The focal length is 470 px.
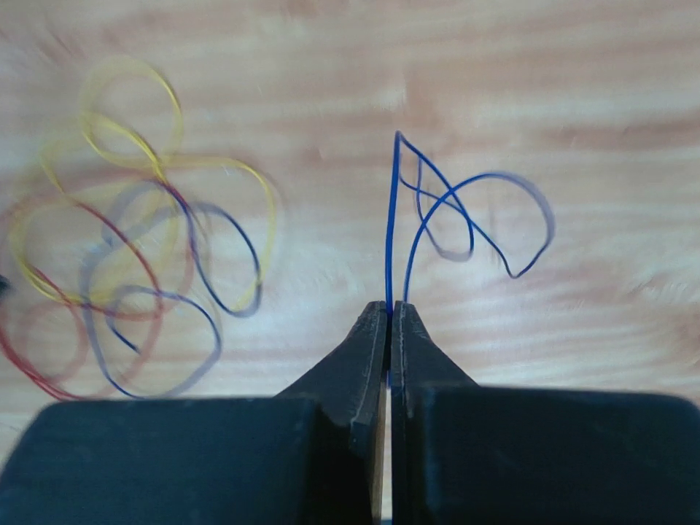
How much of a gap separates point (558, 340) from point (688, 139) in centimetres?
15.7

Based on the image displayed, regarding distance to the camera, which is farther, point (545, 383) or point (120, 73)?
point (120, 73)

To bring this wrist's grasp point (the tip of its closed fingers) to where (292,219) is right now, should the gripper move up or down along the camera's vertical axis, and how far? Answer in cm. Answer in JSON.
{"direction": "up", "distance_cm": 4.6}

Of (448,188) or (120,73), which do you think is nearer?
(448,188)

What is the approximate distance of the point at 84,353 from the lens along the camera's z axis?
0.364 meters

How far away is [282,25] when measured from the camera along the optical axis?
0.327 metres

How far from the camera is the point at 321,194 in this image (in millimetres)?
329

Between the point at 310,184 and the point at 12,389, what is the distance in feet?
0.906

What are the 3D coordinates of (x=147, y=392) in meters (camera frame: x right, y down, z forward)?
(-0.148, 0.096, 0.358)

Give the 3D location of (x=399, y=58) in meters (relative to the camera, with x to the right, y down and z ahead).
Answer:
(0.034, -0.138, 0.316)

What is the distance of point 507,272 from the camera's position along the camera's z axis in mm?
312

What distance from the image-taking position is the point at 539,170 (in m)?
0.305

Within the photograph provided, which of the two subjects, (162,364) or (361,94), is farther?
(162,364)

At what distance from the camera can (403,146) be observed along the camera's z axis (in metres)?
0.319

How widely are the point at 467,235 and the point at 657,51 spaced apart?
17.2cm

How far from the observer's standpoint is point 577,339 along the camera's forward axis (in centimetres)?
30.7

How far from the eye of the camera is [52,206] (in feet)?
1.186

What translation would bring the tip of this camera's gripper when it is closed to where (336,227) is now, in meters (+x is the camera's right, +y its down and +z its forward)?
(-0.020, -0.041, 0.180)

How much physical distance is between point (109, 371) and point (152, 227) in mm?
113

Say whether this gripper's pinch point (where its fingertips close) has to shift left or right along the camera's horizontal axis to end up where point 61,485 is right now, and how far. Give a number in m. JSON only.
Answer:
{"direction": "left", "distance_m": 0.031}

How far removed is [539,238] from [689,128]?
12.0 cm

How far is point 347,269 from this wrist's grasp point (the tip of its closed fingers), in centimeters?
18.1

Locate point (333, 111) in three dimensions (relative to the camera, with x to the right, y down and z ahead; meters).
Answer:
(-0.010, -0.104, 0.325)

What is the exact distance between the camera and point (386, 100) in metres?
0.319

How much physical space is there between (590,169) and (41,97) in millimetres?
393
